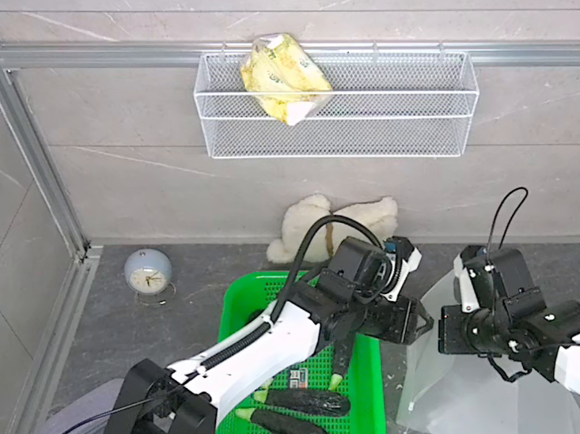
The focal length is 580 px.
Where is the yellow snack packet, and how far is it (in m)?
(278, 69), 0.880 m
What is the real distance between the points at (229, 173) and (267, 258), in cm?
18.5
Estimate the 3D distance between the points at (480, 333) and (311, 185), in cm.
56.3
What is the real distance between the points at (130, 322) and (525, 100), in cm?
83.2
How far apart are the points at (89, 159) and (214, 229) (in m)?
0.285
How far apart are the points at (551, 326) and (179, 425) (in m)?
0.385
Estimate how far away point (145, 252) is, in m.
1.082
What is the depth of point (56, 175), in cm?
112.5
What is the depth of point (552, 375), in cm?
60.2
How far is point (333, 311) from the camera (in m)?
0.663
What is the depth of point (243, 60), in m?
0.875
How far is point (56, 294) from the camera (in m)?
1.214
